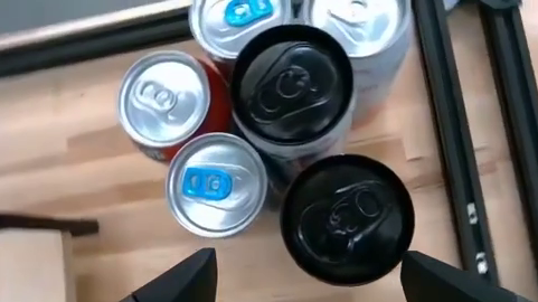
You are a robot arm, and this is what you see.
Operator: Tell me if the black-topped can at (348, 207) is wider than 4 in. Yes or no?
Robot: No
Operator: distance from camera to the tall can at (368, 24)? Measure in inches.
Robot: Approximately 7.6 in.
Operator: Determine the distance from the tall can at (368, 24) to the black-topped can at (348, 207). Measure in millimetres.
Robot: Around 107 mm, point to point.
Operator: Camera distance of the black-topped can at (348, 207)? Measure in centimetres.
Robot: The camera is 15.2 cm from the black-topped can at (348, 207).
